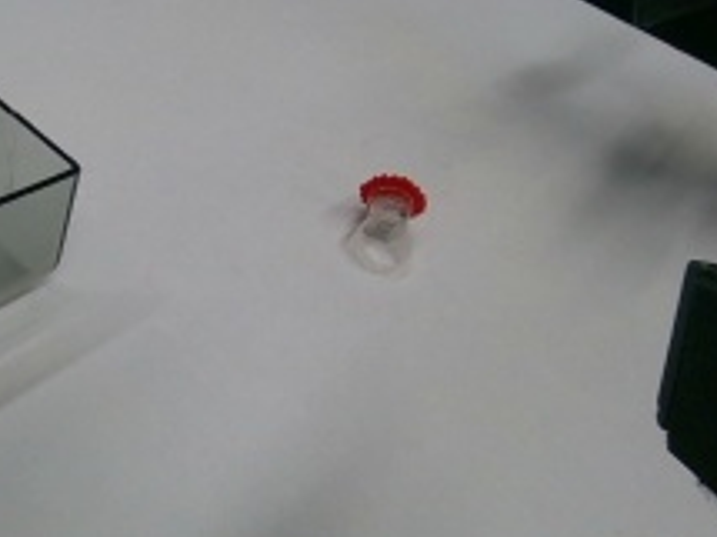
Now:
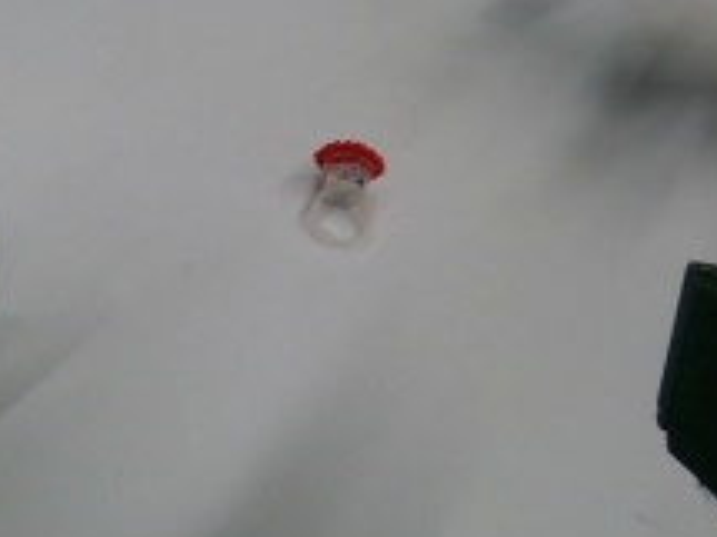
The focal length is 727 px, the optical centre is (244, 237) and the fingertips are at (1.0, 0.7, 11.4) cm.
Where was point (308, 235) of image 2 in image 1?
[350, 258]
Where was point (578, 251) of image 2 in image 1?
[594, 305]
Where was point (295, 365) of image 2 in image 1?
[335, 372]
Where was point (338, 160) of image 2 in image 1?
[382, 193]
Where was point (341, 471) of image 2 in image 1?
[376, 478]
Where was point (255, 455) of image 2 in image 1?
[293, 452]
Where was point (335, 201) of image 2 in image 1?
[376, 233]
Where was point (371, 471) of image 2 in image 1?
[404, 481]
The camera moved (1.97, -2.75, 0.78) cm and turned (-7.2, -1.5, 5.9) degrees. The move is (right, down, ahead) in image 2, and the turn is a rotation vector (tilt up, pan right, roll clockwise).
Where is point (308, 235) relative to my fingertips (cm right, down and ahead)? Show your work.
Same point in image 1: (350, 258)
Lens distortion: small
Without the rotation = (350, 258) rotated by (7.2, 1.5, -5.9) degrees = (367, 154)
Shift in y = 154 - 235 = -81 px
Pixels from centre = 154 - 237 = -83 px
Depth = (focal length · move down - pixels from centre · move ahead) / shift = (727 · (-2.75) - (-83) · 0.78) / (-81) = (-1999.25 - (-64.74)) / (-81) = -1934.51 / (-81) = 23.9 cm
Right of the camera = (x - centre x) · depth / focal length = (308 - 244) · 23.9 / 727 = 2.1 cm
Down from the camera = (y - centre y) · depth / focal length = (235 - 237) · 23.9 / 727 = -0.1 cm
From the fingertips = (right, down, depth) - fingertips = (2.1, -0.1, 23.9) - (1.0, 0.7, 11.4) = (1.1, -0.8, 12.5) cm
Between the fingers? no
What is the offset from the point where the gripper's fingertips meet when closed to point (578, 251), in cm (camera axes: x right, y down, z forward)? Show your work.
Same point in image 1: (594, 305)
Lens distortion: small
Without the rotation = (594, 305) rotated by (7.2, 1.5, -5.9) degrees = (618, 176)
Shift in y = 176 - 251 = -75 px
Pixels from centre = 176 - 237 = -61 px
Depth = (focal length · move down - pixels from centre · move ahead) / shift = (727 · (-2.75) - (-61) · 0.78) / (-75) = (-1999.25 - (-47.58)) / (-75) = -1951.67 / (-75) = 26.0 cm
Right of the camera = (x - centre x) · depth / focal length = (578 - 244) · 26.0 / 727 = 11.9 cm
Down from the camera = (y - centre y) · depth / focal length = (251 - 237) · 26.0 / 727 = 0.5 cm
From the fingertips = (right, down, depth) - fingertips = (11.9, 0.5, 26.0) - (1.0, 0.7, 11.4) = (10.9, -0.2, 14.6) cm
Between the fingers? no
